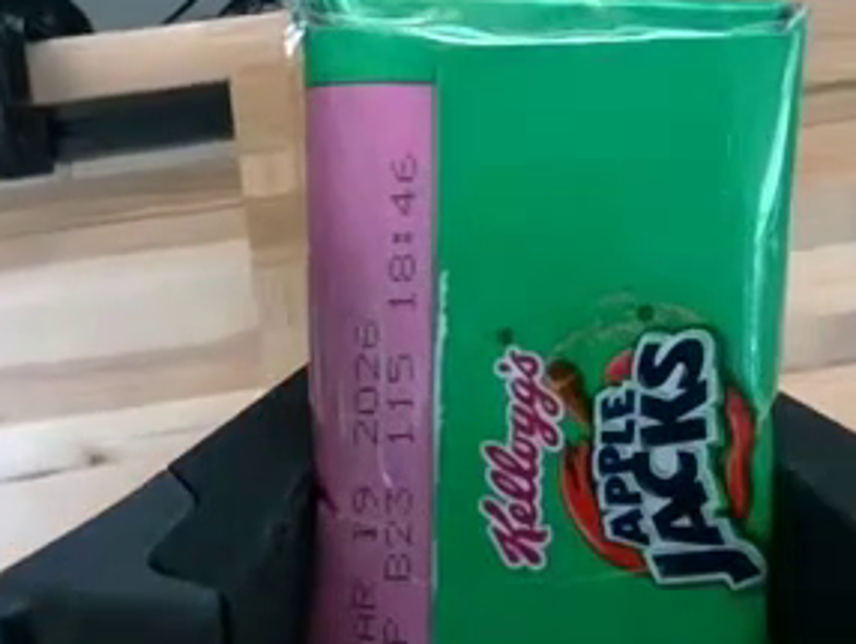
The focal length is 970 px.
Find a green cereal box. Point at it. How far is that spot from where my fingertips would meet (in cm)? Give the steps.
Where the fingertips would meet: at (527, 397), depth ~ 11.0 cm
Green cereal box: at (555, 130), depth ~ 7.4 cm
Ahead = object depth - fingertip depth = 7.4 - 11.0 = -3.6 cm
Right of the fingertips ~ -0.1 cm
Down from the fingertips ~ -2.6 cm
Straight-line distance = sqrt(ahead**2 + right**2 + down**2) = sqrt((-3.6)**2 + (-0.1)**2 + (-2.6)**2) = 4.4 cm
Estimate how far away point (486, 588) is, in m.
0.074
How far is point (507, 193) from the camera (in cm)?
7.4
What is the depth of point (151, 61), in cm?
35.7
